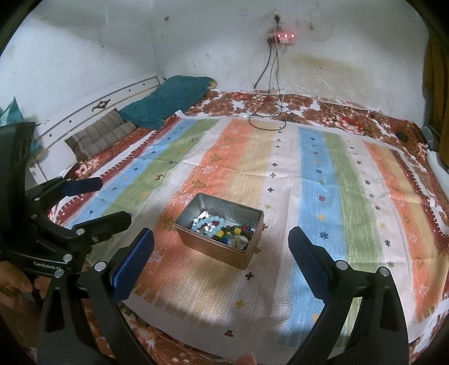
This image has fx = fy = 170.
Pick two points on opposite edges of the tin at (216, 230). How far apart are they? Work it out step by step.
Actual span ≈ 11.1 cm
Edge pixels: (207, 255), (229, 201)
Span in pixels = √((229 - 207)² + (255 - 201)²) = 58 px
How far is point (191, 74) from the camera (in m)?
1.096
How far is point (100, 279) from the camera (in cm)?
5.5
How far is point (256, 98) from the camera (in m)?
0.962
